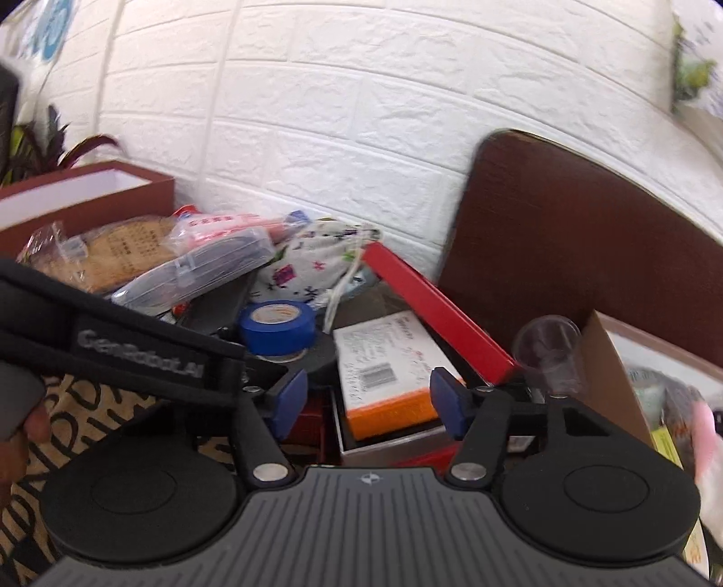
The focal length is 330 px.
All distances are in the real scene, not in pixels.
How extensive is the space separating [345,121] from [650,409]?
38.7 centimetres

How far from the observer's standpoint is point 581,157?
0.791 ft

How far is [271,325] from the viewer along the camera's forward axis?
0.222 metres

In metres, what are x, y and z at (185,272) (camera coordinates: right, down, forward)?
(-0.150, -0.017, 0.244)

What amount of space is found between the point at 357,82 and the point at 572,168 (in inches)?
8.71

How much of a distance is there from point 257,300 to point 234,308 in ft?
0.227

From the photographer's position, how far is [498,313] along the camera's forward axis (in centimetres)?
31.5

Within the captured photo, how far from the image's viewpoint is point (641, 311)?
260 mm

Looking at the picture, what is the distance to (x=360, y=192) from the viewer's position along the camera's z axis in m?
0.336

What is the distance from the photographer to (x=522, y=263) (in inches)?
11.45

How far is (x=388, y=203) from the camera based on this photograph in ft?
1.086

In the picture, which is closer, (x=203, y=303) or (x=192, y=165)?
(x=203, y=303)

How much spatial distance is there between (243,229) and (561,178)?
11.06 inches

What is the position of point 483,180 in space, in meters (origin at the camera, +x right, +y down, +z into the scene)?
(0.101, -0.101, 0.280)

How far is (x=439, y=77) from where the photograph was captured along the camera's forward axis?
26.8cm

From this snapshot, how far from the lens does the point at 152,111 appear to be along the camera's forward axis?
0.373 m

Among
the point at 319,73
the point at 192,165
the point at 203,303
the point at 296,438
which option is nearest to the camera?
the point at 296,438

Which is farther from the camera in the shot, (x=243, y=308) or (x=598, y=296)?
(x=598, y=296)

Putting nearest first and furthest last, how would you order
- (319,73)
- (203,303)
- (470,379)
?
(470,379), (203,303), (319,73)

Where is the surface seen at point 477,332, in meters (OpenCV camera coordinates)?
(0.066, 0.025, 0.203)

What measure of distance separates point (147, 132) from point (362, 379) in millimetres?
488

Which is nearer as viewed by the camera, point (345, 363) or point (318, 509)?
point (318, 509)

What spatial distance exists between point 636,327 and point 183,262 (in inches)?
16.87
